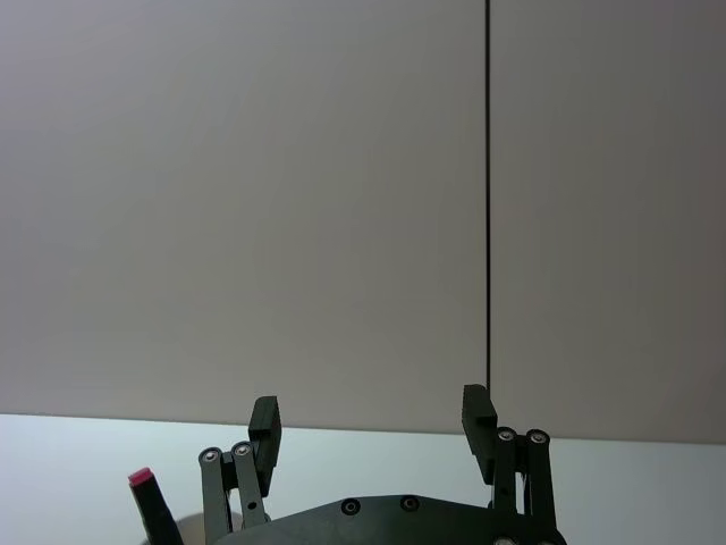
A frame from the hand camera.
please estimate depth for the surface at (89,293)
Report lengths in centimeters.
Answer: 55.6
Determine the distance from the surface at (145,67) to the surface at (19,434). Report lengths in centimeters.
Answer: 50.9
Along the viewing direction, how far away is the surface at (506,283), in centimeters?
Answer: 45.0
